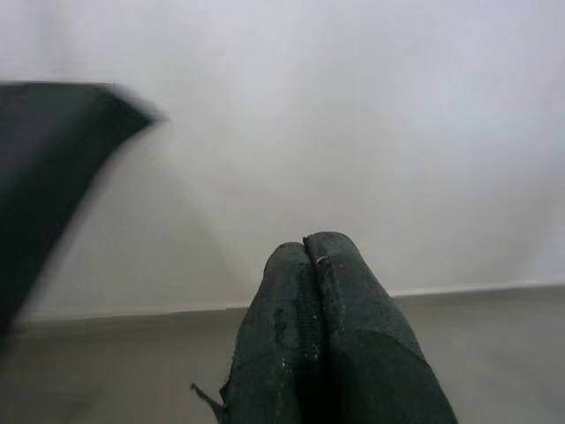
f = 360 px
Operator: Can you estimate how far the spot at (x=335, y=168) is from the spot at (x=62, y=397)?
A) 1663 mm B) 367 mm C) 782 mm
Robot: C)
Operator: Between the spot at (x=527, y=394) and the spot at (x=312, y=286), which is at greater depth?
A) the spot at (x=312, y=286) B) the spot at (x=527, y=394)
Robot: B)
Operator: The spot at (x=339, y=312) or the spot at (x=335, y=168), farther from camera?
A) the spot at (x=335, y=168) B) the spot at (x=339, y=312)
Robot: A)
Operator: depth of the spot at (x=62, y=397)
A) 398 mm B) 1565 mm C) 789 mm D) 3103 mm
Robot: C)
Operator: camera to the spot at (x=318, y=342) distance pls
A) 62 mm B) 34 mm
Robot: A)
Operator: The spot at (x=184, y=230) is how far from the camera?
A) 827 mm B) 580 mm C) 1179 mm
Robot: A)
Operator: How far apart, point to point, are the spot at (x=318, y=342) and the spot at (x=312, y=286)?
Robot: 13 mm.
